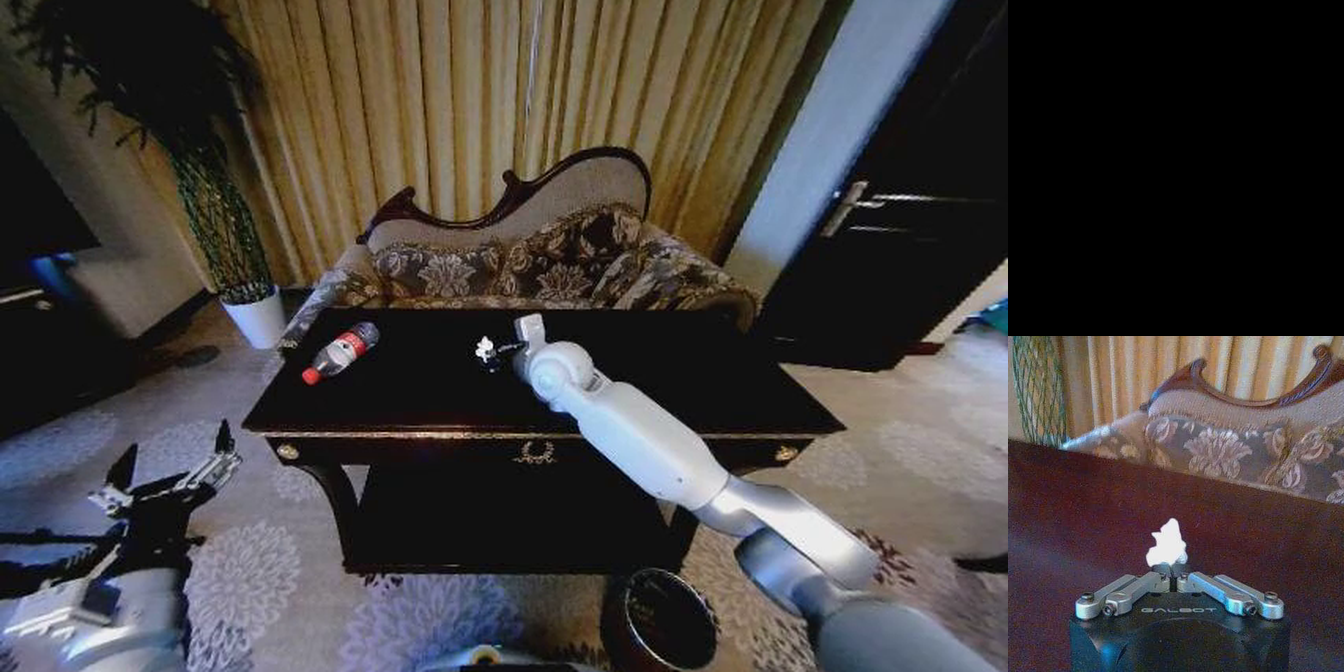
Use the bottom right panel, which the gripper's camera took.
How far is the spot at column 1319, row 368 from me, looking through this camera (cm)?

132

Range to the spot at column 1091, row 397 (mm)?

2333

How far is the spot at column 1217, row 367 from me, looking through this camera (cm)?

191

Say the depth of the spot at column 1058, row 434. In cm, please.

197

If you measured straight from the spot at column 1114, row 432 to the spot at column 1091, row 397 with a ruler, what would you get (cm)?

126

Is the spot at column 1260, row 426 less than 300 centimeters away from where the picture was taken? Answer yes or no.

Yes

